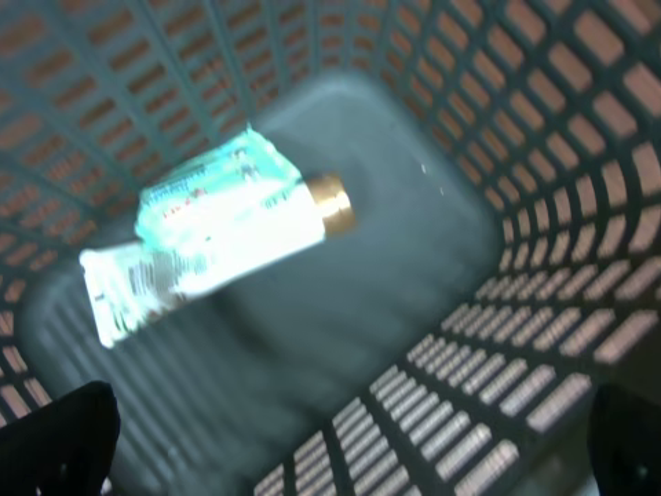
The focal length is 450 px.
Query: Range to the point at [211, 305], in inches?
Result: 14.4
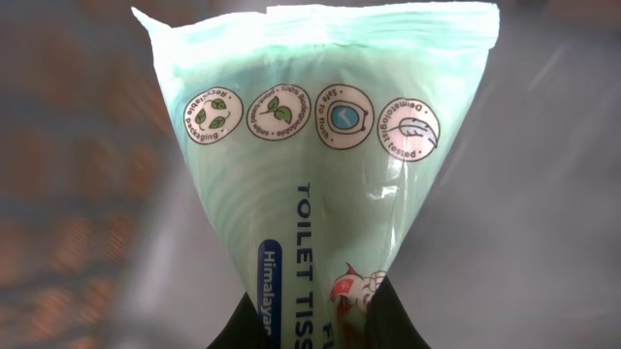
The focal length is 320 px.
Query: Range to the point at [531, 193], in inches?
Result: 5.2
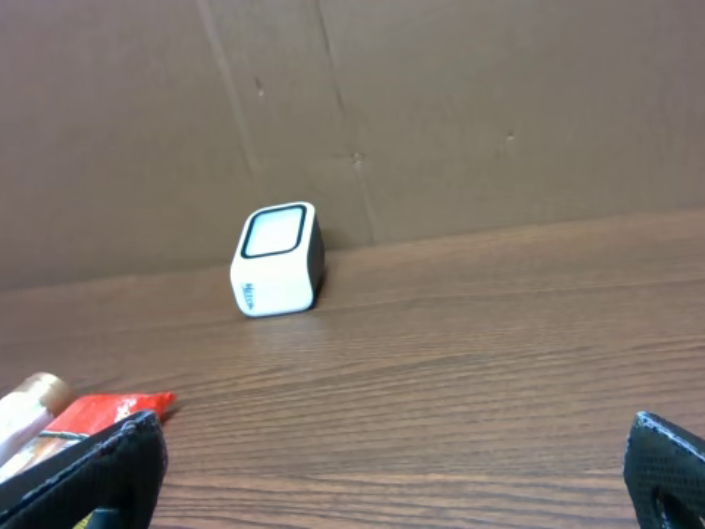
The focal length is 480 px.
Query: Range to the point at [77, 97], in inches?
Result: 26.6
